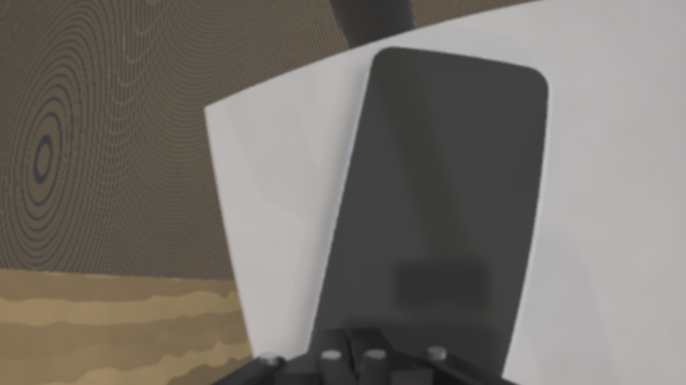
The gripper is lined up with the surface at (277, 261) once it moves 25 millimetres to the left and 22 millimetres up.
Distance from the fingertips to the surface at (516, 10): 155 millimetres.
Moving straight along its axis, the tool tip reaches the level of the surface at (552, 115) after 21 millimetres.
In the gripper frame, the vertical correction needed to align with the surface at (552, 115) is 81 millimetres up.
In the gripper's forward direction, the gap from the tips to the surface at (277, 261) measures 38 millimetres.
The arm's lateral step to align the jaws with the surface at (552, 115) is 81 millimetres to the right.
